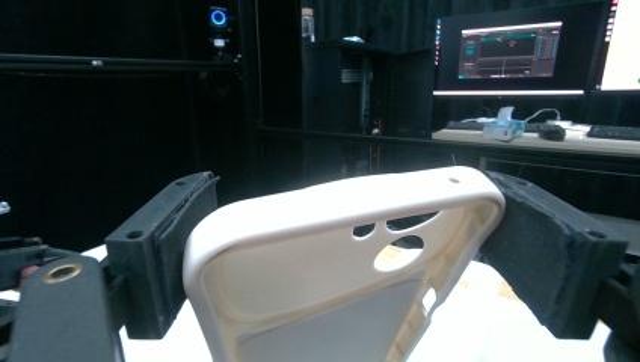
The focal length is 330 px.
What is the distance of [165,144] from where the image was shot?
56.48 inches

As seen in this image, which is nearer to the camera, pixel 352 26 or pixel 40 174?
pixel 40 174

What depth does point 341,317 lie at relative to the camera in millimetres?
104

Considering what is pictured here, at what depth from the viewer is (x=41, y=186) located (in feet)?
3.516

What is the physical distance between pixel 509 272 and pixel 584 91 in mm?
1673

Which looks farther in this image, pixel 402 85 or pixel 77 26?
pixel 402 85

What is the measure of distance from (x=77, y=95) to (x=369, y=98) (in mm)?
1640

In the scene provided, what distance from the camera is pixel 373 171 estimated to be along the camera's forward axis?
89.90 inches

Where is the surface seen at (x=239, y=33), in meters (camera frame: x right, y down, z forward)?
(-0.378, -0.697, 1.550)

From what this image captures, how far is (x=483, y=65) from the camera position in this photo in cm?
149.5

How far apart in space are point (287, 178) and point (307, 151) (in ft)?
0.611

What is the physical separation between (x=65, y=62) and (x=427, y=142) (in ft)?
4.074

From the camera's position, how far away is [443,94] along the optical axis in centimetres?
161.6

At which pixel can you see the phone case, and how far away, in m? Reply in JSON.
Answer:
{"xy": [332, 264], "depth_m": 0.087}

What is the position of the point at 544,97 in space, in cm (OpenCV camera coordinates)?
(98.1, -36.4, 142.0)

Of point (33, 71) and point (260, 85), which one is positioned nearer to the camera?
point (33, 71)

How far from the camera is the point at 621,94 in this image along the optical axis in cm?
128.6

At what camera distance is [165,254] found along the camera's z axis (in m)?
0.070
